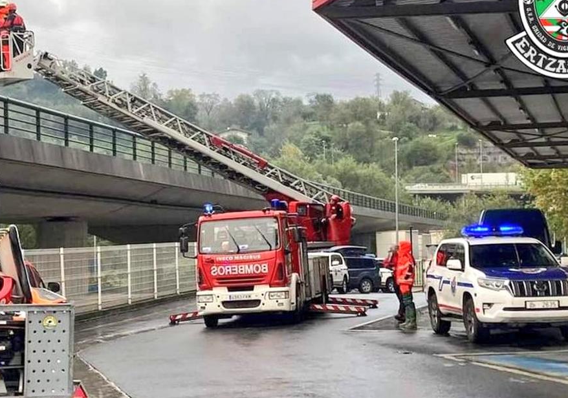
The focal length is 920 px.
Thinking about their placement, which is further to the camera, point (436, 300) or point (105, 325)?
point (105, 325)

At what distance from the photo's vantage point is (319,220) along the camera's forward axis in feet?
85.4

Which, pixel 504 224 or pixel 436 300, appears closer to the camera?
pixel 436 300

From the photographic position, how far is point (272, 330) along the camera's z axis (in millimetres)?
19712

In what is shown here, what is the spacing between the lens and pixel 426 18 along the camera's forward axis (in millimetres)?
18497

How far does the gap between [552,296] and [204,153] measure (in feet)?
48.0

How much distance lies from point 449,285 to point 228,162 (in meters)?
12.2

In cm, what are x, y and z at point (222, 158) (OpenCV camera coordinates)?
(-187, -121, 2776)

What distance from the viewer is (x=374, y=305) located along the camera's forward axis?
23.5 meters

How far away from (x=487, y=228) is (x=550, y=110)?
945 centimetres

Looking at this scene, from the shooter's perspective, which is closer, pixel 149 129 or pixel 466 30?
pixel 466 30

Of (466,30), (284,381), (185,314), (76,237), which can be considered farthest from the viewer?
(76,237)

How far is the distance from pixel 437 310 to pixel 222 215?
559 centimetres

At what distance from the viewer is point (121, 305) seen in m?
27.4

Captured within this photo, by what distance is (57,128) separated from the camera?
27.8 metres

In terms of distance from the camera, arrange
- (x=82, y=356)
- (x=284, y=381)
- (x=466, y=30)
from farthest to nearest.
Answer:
(x=466, y=30) → (x=82, y=356) → (x=284, y=381)

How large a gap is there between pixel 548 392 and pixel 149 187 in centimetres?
2498

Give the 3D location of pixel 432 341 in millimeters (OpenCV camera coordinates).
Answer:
(2685, 2576, 16690)

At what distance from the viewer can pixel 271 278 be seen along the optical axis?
2009 cm

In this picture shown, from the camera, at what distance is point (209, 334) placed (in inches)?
753

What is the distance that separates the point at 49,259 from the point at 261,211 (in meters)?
5.83

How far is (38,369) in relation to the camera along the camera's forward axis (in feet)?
28.8

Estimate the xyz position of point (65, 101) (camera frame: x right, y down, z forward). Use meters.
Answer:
(-8.18, -3.63, 34.09)
